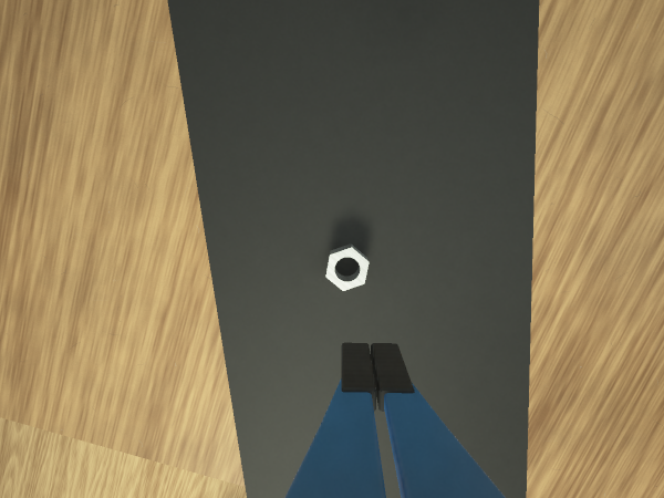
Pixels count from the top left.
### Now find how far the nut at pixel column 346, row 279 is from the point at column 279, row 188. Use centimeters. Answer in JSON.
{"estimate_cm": 7.4}

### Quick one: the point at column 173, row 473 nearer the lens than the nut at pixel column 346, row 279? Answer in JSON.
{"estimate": false}

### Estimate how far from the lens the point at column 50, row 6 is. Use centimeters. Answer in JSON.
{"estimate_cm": 19.6}

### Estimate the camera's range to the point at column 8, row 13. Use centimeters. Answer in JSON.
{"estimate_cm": 19.7}

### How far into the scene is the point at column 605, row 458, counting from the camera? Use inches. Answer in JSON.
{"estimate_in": 9.9}

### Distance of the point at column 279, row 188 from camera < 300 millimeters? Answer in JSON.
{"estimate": true}

